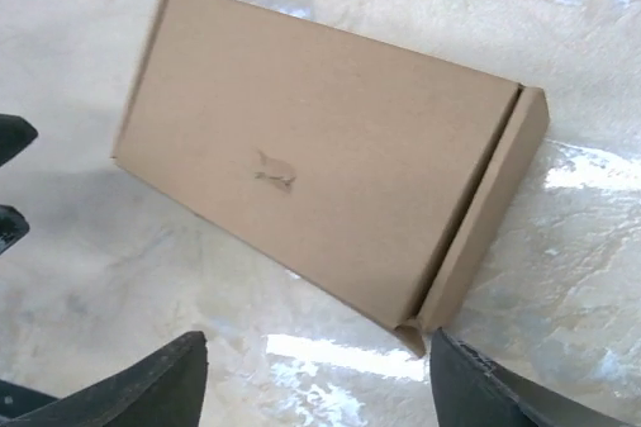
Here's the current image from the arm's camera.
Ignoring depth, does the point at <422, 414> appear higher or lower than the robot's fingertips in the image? lower
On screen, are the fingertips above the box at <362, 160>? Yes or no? no
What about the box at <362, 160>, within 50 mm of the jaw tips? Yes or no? no
